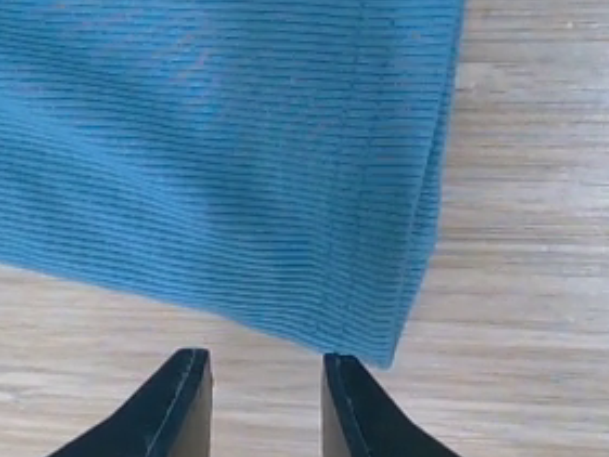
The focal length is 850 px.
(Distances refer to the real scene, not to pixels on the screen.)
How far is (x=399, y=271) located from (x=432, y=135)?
28 millimetres

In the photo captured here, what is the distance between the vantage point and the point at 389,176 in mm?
164

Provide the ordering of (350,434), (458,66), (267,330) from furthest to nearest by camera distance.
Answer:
(267,330) > (458,66) > (350,434)

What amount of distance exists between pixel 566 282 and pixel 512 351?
0.060 ft

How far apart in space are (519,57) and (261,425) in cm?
9.6

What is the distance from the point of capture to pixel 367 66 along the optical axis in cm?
15.8

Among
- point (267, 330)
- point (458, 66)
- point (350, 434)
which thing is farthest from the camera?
point (267, 330)

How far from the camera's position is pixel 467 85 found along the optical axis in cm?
15.8

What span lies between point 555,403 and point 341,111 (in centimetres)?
7.6

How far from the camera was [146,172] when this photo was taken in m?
0.171

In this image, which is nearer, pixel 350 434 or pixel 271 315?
pixel 350 434

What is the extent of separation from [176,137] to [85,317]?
4.9 centimetres

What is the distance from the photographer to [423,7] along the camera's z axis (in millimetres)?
153

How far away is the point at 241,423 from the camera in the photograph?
0.625 ft

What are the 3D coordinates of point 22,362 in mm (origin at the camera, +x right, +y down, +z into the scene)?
(-66, 31, 194)

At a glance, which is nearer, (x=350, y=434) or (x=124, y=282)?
(x=350, y=434)

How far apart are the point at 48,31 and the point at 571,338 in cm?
12.0

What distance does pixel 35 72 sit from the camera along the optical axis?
167 mm

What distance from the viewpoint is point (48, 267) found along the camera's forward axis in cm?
18.0

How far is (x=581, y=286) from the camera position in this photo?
0.168m

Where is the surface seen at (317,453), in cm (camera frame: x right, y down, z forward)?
(0.3, 5.1, 19.0)

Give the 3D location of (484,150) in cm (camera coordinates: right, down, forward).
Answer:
(3.4, -1.5, 16.2)
